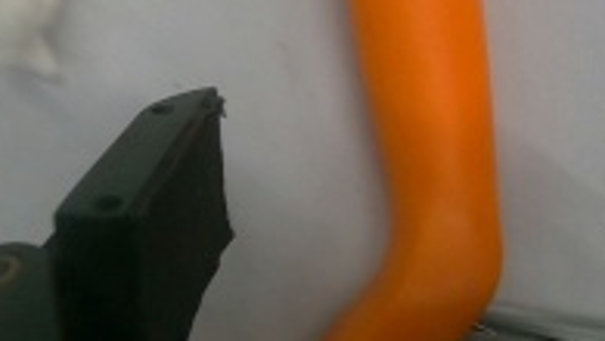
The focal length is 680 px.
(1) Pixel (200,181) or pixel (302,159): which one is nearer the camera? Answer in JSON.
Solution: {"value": "pixel (200,181)"}
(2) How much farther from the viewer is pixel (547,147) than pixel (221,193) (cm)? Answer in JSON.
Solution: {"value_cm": 2.9}
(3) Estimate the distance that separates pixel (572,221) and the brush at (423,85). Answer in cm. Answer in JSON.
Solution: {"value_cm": 4.1}
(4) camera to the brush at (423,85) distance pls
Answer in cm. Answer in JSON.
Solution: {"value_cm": 11.2}
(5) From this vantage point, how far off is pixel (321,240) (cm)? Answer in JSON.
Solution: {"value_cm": 12.6}
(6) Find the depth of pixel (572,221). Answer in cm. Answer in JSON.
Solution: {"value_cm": 12.5}
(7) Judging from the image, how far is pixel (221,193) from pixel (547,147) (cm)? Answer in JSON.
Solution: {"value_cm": 6.5}
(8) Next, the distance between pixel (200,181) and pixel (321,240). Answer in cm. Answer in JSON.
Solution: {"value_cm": 4.3}
